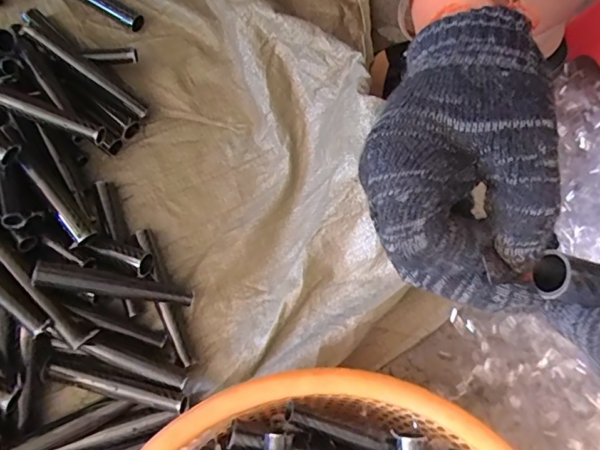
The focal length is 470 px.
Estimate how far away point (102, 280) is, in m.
0.444
